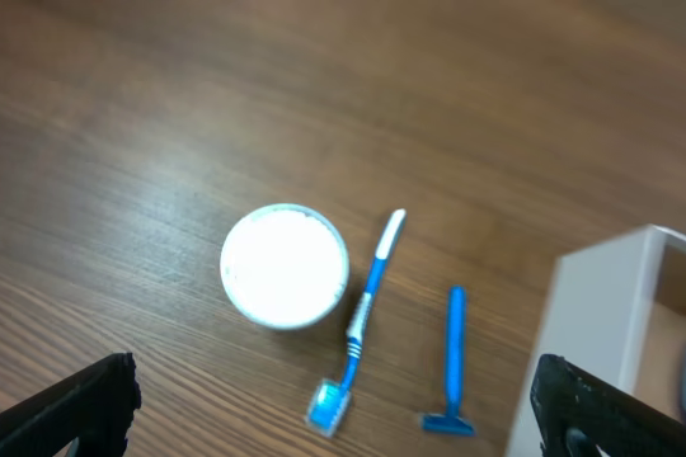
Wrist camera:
> Which direction, right or left, gets the toothbrush at [332, 395] over to the box at [673, 298]?
right
> Using the box at [673, 298] as the origin, is the toothbrush at [332, 395] up or down along the image's vertical axis?
down
> After the gripper moves 10 cm in its pointing direction, are the fingertips beyond the point level with the toothbrush at [332, 395]?
no
